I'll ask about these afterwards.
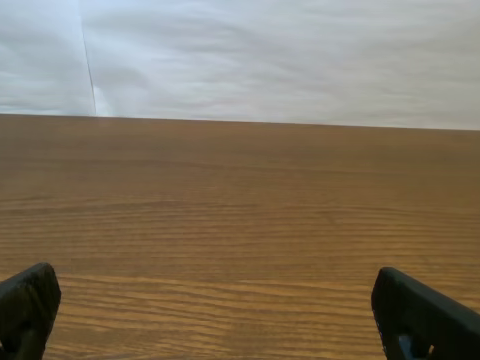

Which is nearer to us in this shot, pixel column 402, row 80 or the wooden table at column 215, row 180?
Of pixel column 402, row 80 and the wooden table at column 215, row 180, the camera is closer to the wooden table at column 215, row 180.

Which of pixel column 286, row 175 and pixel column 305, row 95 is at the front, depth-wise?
Comparing pixel column 286, row 175 and pixel column 305, row 95, the smaller distance from the camera belongs to pixel column 286, row 175.

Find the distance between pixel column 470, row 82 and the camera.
Pixel column 470, row 82 is at a depth of 63 centimeters.

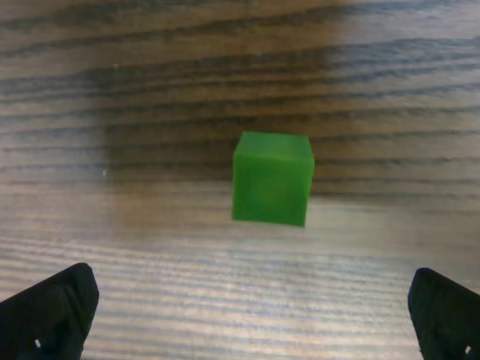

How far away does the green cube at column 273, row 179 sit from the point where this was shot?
The green cube at column 273, row 179 sits 10 centimeters from the camera.

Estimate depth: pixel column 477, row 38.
Pixel column 477, row 38 is at a depth of 11 centimeters.

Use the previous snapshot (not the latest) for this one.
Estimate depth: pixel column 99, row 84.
The scene depth at pixel column 99, row 84 is 58 centimeters.

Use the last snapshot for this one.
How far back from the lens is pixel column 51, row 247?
Pixel column 51, row 247 sits 16 centimeters from the camera.

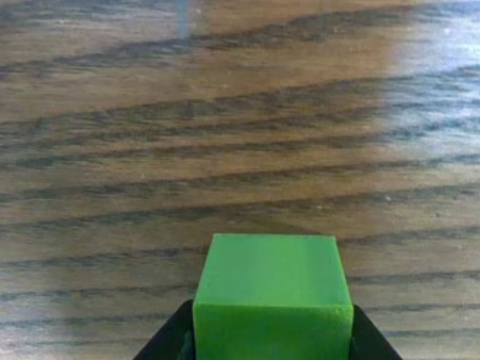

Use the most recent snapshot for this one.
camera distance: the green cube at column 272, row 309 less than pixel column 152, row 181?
Yes.

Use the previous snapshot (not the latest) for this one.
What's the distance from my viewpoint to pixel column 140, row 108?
Pixel column 140, row 108 appears at a camera distance of 13 centimeters.

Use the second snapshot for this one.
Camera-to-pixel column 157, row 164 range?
The camera sees pixel column 157, row 164 at a depth of 14 centimeters.

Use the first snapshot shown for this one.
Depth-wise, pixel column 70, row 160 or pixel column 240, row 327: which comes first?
Between pixel column 240, row 327 and pixel column 70, row 160, the nearer to the camera turns out to be pixel column 240, row 327.

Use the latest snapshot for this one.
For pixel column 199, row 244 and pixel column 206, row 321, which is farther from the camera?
Seen from the camera, of pixel column 199, row 244 and pixel column 206, row 321 the further one is pixel column 199, row 244.

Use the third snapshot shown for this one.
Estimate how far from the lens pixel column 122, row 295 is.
The distance from the camera to pixel column 122, row 295 is 11 centimeters.

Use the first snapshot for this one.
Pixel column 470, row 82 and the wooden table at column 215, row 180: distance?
The estimated distance from the wooden table at column 215, row 180 to pixel column 470, row 82 is 52 centimeters.

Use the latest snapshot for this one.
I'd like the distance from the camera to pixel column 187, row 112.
The distance from the camera to pixel column 187, row 112 is 9 centimeters.

